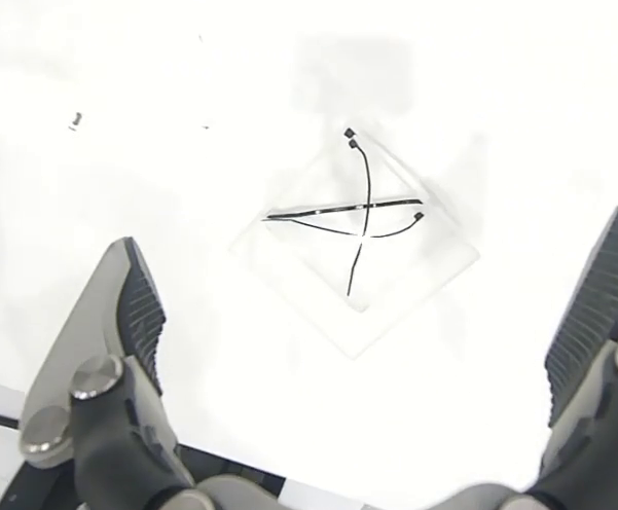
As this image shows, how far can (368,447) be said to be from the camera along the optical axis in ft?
1.079

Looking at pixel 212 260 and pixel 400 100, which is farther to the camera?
pixel 212 260

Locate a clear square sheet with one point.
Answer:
(428, 284)

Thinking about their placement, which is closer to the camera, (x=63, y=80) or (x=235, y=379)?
(x=63, y=80)

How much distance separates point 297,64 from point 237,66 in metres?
0.033

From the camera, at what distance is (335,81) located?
23.3cm

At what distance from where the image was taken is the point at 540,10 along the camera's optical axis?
19.8cm

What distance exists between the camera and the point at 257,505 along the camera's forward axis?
6.6 centimetres

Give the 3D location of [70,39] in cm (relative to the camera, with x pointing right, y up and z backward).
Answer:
(-12.7, 11.8, -25.3)

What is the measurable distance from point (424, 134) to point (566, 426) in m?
0.186

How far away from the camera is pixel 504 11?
0.663 ft

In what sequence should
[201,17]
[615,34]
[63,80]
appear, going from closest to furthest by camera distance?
[615,34] < [201,17] < [63,80]

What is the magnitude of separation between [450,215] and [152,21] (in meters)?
0.191

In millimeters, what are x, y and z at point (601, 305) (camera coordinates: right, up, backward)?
(58, -10, -86)

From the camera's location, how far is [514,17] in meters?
0.202

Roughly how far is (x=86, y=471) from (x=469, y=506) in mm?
55

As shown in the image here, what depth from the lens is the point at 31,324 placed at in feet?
1.117

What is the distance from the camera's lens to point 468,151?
23.3 cm
